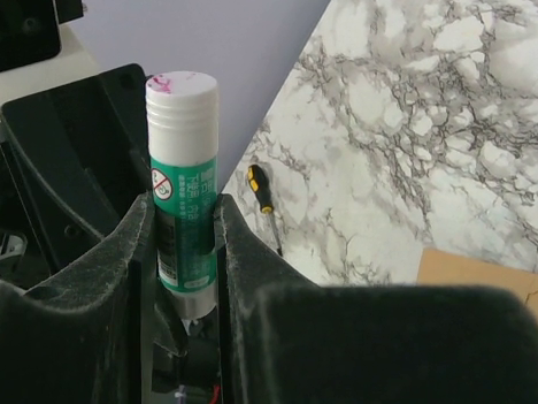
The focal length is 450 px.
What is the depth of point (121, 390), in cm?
6.8
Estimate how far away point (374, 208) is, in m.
0.481
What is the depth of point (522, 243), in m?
0.341
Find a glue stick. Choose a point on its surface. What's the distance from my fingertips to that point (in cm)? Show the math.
Where the fingertips would meet: at (192, 203), depth ≈ 14.9 cm
Glue stick: at (182, 103), depth ≈ 11.6 cm
Ahead = object depth - fingertip depth = 11.6 - 14.9 = -3.3 cm
Right of the fingertips ≈ -0.1 cm
Down from the fingertips ≈ -3.0 cm
Straight-line distance = √(ahead² + right² + down²) = √((-3.3)² + (-0.1)² + (-3.0)²) = 4.5 cm
